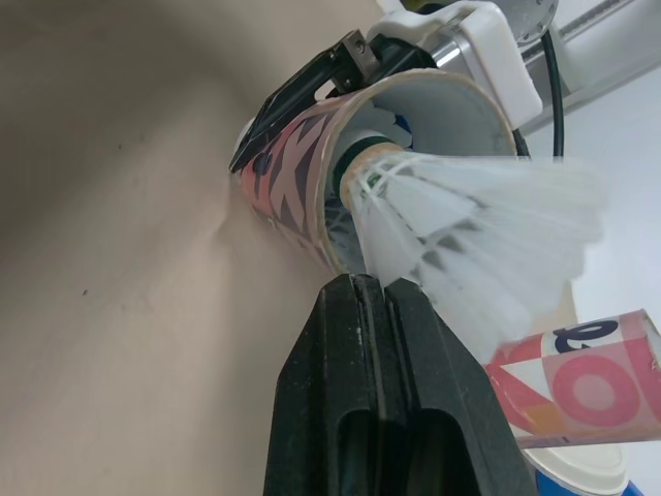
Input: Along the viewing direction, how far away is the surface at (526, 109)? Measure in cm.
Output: 14.7 centimeters
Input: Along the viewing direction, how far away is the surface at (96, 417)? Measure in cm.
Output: 14.1 centimeters
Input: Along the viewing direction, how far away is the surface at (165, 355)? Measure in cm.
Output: 16.6 centimeters
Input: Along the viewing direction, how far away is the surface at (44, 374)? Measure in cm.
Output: 13.5 centimeters
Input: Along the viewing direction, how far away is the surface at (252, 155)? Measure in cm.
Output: 19.3 centimeters
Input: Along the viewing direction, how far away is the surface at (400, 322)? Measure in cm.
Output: 7.0 centimeters
